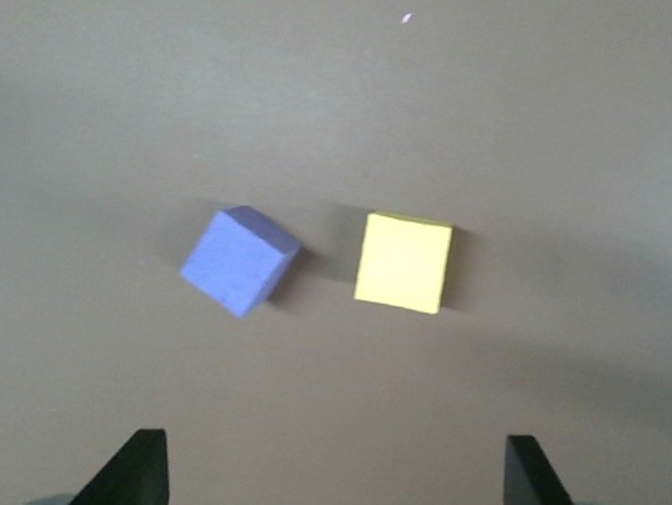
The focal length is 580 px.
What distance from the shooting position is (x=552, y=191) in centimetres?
44.2

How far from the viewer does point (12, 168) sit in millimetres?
531

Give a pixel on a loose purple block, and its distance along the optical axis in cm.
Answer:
(237, 259), 43.7 cm

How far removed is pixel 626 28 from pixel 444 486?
0.398 m

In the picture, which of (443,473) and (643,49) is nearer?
(643,49)

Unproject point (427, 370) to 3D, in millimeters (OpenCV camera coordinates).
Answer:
(77, 100, 480)

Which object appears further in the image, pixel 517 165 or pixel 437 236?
pixel 517 165

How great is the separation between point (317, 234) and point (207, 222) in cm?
9.7

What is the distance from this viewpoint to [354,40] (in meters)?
0.457

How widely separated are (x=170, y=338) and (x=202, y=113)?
0.654 feet

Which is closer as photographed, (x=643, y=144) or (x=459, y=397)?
(x=643, y=144)

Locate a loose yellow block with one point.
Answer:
[404,262]

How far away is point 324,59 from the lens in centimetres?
46.4

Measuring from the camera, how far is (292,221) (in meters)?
0.487

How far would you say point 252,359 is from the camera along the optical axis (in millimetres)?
509

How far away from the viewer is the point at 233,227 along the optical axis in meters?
0.435

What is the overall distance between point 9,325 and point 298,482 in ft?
1.002

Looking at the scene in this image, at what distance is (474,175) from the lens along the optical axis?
45.2cm

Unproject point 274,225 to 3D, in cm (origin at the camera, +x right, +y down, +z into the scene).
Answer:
(-5.0, -2.2, 48.2)
